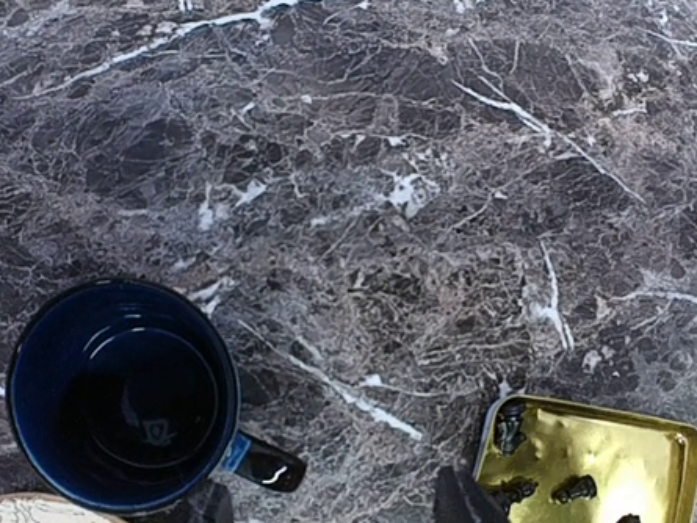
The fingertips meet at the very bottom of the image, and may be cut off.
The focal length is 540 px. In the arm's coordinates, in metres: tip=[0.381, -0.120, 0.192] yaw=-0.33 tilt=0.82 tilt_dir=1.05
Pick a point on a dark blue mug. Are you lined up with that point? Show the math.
Dark blue mug: at (124, 393)
Spot straight below the gripper: (277, 461)
Gap right in the image ≈ -0.072 m
Gap up in the image ≈ 0.026 m
Image right, in the arm's axes = (cos(yaw), sin(yaw)) = (cos(-0.33), sin(-0.33)) = (0.946, -0.324)
Image up, in the arm's axes = (-sin(yaw), cos(yaw)) = (0.324, 0.946)
Move = gap right * image right + gap up * image up = -0.072 * (0.946, -0.324) + 0.026 * (0.324, 0.946) = (-0.060, 0.048) m
Goal = tip + move = (0.381, -0.120) + (-0.060, 0.048) = (0.321, -0.072) m
Length of the move = sqrt((-0.060)^2 + 0.048^2) = 0.077 m
Lined up (within 0.02 m)? 0.077 >= 0.02, so no
